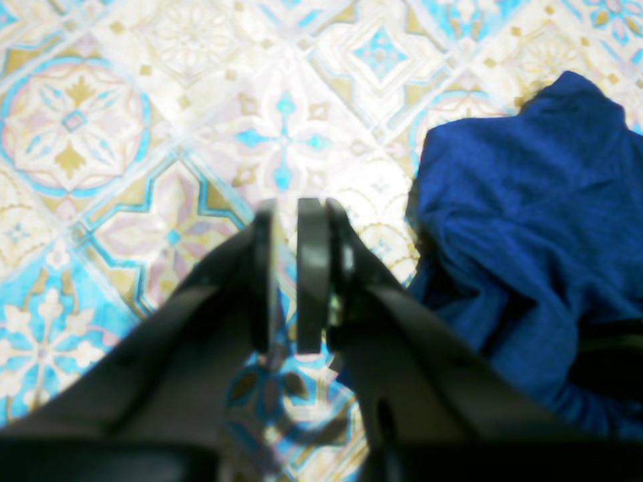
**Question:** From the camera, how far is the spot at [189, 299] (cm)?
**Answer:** 7.4 cm

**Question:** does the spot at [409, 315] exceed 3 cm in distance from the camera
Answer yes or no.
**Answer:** yes

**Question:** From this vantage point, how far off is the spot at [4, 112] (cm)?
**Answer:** 20.1 cm

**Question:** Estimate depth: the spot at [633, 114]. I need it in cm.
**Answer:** 26.6 cm

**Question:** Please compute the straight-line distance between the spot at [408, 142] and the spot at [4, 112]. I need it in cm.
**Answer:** 24.4 cm

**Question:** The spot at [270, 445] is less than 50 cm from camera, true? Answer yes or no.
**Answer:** yes

